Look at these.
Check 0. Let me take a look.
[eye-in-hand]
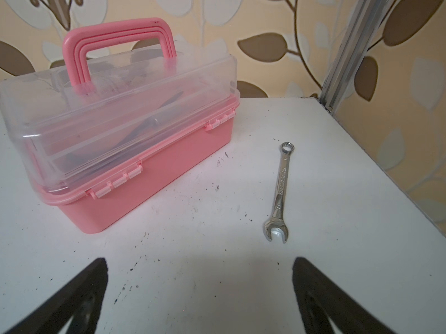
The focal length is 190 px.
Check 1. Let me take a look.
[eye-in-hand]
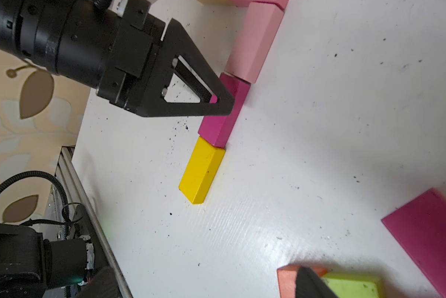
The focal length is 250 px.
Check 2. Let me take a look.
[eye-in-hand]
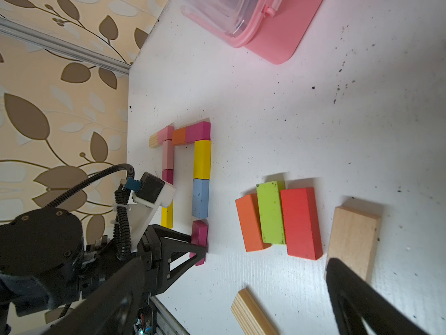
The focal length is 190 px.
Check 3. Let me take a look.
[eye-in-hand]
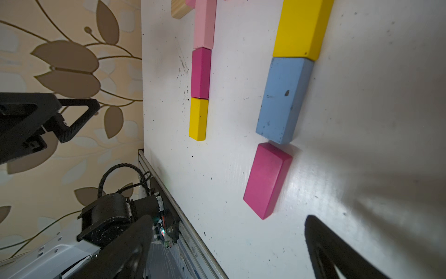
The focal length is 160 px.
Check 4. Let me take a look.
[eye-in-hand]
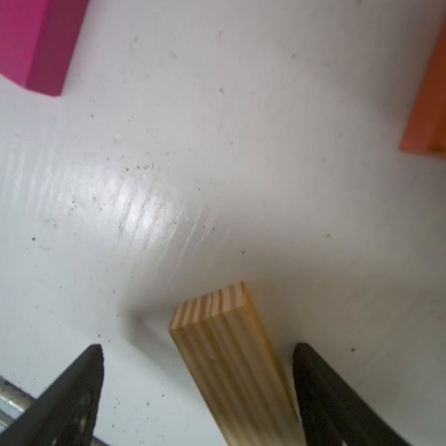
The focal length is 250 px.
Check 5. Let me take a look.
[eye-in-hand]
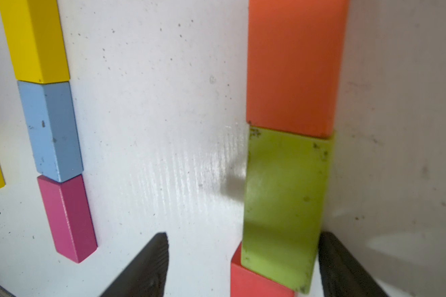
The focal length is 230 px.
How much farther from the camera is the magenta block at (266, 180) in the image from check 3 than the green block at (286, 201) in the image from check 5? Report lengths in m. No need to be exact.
0.05 m
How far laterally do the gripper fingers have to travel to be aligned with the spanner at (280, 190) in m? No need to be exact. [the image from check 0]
0.11 m to the right
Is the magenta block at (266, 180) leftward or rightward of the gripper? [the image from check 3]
right
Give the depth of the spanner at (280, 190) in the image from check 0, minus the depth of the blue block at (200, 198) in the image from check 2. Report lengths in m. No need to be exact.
-0.05 m
